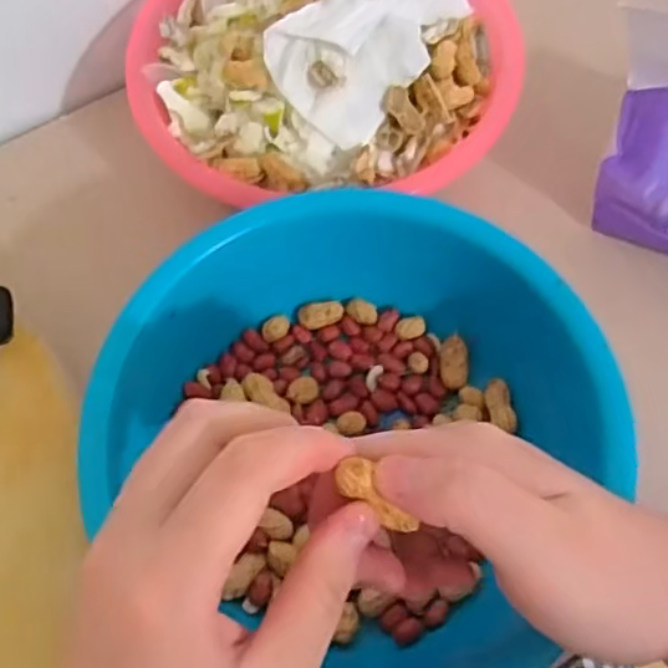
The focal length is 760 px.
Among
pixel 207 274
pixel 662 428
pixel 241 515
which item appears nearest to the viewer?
pixel 241 515

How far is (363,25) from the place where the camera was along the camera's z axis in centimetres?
40.0

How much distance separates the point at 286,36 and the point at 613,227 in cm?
21.8

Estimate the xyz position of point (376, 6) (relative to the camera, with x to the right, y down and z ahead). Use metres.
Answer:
(0.023, -0.175, 0.400)

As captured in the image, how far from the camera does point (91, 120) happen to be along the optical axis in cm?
51.1

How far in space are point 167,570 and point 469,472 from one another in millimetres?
84

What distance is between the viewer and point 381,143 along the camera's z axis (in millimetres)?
413

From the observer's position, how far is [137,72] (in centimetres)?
43.1

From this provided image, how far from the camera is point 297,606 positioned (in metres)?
0.21

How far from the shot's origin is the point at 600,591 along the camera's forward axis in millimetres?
212

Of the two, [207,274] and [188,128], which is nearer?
[207,274]

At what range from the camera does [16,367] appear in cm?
37.9

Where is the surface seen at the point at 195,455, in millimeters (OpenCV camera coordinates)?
(-38, 34, 214)

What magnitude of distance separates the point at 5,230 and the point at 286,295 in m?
0.20

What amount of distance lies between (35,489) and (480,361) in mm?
226

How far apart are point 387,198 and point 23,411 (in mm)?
205

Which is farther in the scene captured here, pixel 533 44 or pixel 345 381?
pixel 533 44

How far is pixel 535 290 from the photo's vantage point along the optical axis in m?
0.35

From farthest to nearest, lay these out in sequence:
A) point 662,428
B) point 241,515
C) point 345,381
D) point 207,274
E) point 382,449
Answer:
point 662,428
point 345,381
point 207,274
point 382,449
point 241,515

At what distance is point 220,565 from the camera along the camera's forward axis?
20.2 cm

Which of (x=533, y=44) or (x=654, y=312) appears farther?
(x=533, y=44)

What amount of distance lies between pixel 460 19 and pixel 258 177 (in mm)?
155

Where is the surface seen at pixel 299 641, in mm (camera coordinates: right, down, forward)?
(-10, 83, 213)
